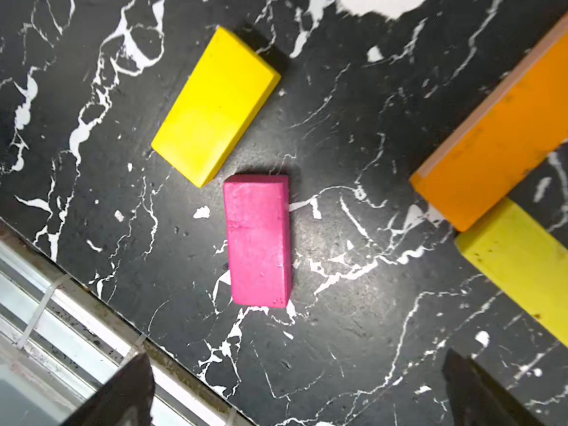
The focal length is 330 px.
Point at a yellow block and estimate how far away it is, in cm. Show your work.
Location: (233, 81)
Endpoints: (174, 166), (251, 49)
Size in the image = √((251 - 174)² + (166 - 49)²) = 140 px
Real size ≈ 6.1 cm
Depth = focal length × real size / size in the image = 330 × 6.1 / 140 = 14.4 cm
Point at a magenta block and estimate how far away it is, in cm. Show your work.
Location: (255, 193)
Endpoints: (255, 174), (259, 305)
Size in the image = √((259 - 255)² + (305 - 174)²) = 131 px
Real size ≈ 6.2 cm
Depth = focal length × real size / size in the image = 330 × 6.2 / 131 = 15.6 cm
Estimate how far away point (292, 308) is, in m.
0.179
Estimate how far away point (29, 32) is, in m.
0.163
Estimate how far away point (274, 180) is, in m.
0.151
